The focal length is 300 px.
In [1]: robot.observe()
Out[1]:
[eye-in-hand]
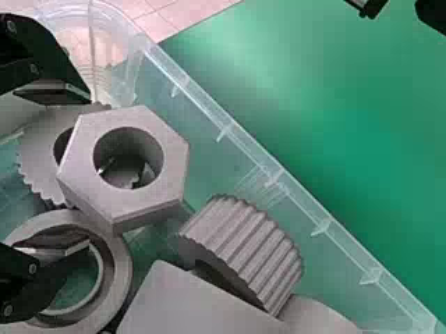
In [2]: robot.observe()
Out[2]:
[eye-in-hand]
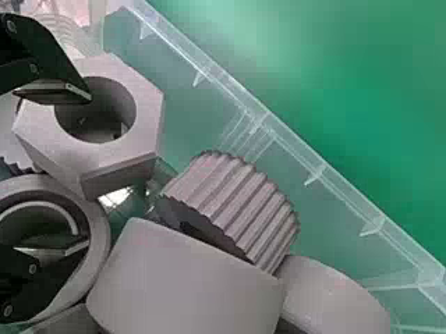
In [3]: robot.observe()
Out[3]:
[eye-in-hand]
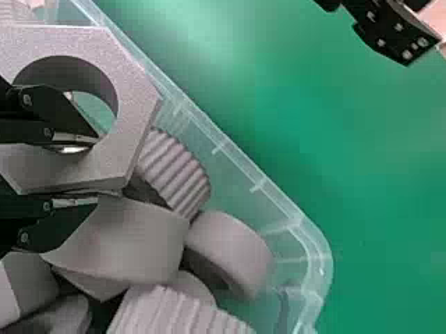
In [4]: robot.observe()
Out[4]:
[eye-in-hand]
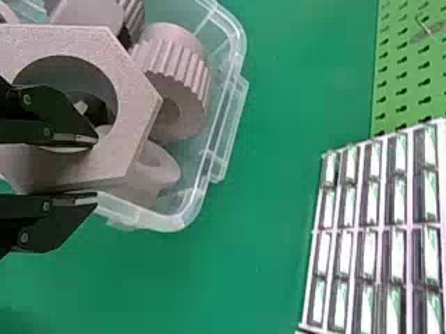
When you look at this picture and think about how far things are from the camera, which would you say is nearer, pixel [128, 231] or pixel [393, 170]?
That's pixel [128, 231].
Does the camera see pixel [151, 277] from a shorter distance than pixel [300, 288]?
yes
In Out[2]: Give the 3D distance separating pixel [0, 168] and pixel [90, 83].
Close to 122 millimeters.
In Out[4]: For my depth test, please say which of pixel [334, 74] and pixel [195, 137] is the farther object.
Looks like pixel [334, 74].
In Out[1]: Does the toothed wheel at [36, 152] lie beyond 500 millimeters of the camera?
no
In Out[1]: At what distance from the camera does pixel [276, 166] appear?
Depth: 209 millimeters.
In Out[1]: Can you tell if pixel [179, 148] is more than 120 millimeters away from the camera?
yes
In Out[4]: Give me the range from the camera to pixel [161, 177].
Maybe 298 millimeters.
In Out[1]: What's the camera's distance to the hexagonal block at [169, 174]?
219 millimeters from the camera.
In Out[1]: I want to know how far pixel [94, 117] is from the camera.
Close to 222 millimeters.
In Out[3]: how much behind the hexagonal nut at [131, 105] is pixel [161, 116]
About 113 millimeters further away.
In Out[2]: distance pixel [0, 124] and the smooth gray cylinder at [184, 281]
I get 191 millimeters.
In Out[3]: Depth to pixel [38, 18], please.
276 millimeters from the camera.
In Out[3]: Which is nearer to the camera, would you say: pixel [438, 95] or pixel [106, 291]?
Pixel [106, 291] is nearer.
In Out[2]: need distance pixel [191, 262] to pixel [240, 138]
About 97 millimeters, straight-line.
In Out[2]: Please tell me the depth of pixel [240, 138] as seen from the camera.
Looks like 202 millimeters.
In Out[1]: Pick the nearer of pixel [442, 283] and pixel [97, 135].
Pixel [97, 135] is in front.
